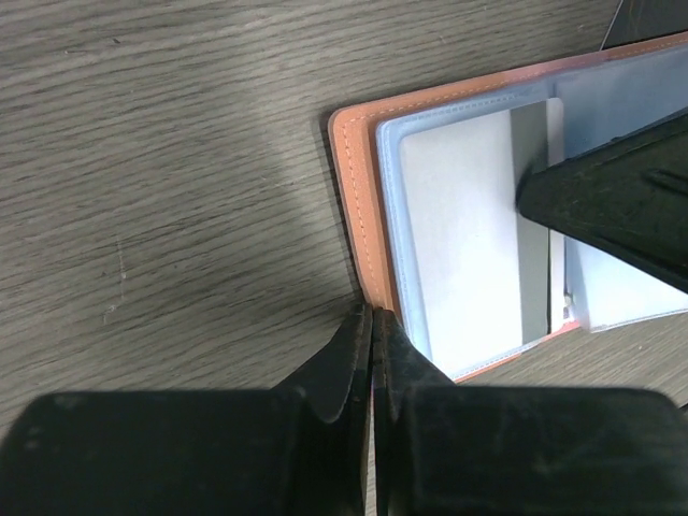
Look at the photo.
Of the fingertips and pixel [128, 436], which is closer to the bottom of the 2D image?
pixel [128, 436]
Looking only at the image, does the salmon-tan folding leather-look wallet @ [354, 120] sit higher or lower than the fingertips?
higher
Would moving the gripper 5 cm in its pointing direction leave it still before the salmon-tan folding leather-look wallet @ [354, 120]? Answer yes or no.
no
